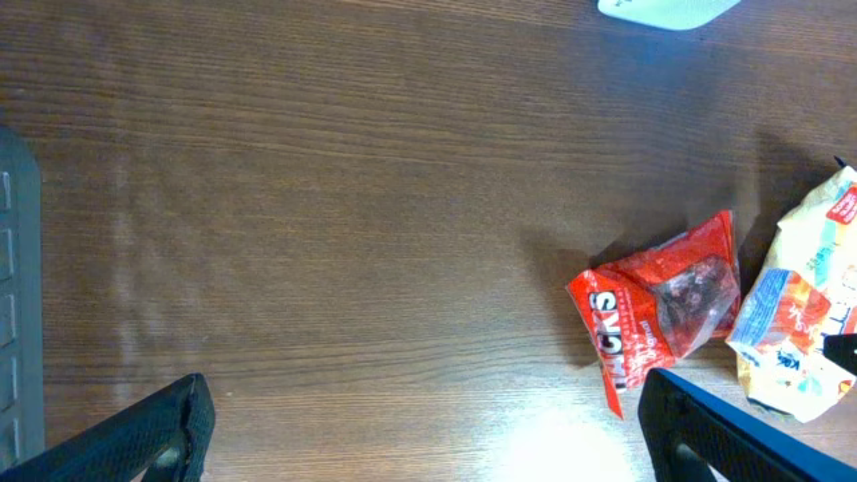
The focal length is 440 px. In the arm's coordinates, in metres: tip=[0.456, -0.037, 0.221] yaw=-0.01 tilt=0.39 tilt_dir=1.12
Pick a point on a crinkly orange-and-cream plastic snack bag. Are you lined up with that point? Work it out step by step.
Crinkly orange-and-cream plastic snack bag: at (798, 307)
Where the gripper would land: (374, 255)
Error right in the picture ≈ 0.319 m
Error up in the picture ≈ -0.036 m
Picture right, in the arm's axes = (cos(yaw), sin(yaw)) = (cos(-0.01), sin(-0.01)) = (1.000, -0.010)
Picture up, in the arm's axes = (-sin(yaw), cos(yaw)) = (0.010, 1.000)
Move = error right × picture right + error up × picture up = 0.319 × (1.000, -0.010) + (-0.036) × (0.010, 1.000) = (0.319, -0.039) m
Goal = tip + move = (0.456, -0.037) + (0.319, -0.039) = (0.775, -0.076) m
Distance to move = √(0.319² + (-0.039)²) = 0.321 m
Lined up (within 0.02 m)? 0.321 ≥ 0.02, so no
